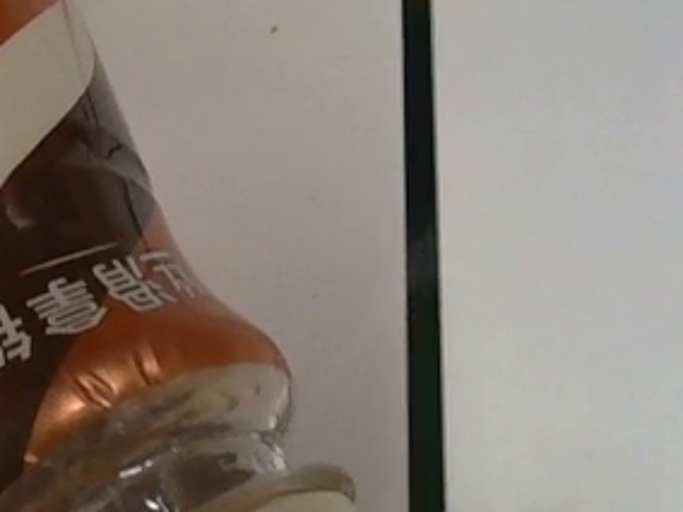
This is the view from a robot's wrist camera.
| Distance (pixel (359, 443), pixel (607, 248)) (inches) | 1.4 |
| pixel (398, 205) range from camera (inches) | 4.7 |
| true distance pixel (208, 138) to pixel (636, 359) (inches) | 2.3 |
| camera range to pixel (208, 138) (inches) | 5.0 |
